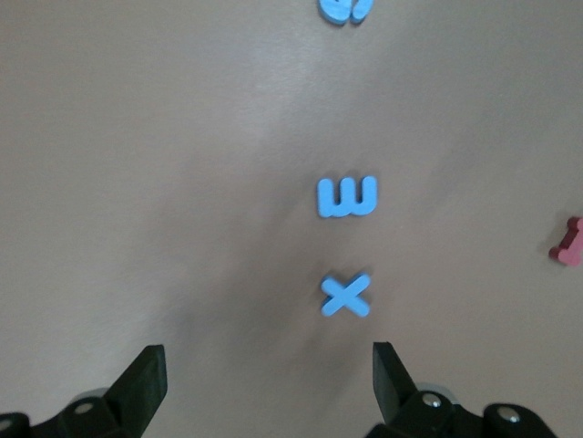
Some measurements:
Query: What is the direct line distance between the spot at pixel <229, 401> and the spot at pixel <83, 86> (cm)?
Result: roughly 22.7 cm
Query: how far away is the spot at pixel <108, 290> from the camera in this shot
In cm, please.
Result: roughly 23.1 cm
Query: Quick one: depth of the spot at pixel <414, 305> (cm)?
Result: roughly 24.2 cm
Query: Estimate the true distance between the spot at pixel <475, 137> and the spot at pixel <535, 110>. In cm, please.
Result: roughly 4.1 cm
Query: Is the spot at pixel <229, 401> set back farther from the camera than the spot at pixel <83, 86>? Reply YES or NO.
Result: YES
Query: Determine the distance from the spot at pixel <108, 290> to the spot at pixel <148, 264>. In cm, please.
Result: roughly 3.2 cm
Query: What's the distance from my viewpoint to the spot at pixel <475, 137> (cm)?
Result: roughly 22.2 cm
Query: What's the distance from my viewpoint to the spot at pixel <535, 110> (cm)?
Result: roughly 22.0 cm
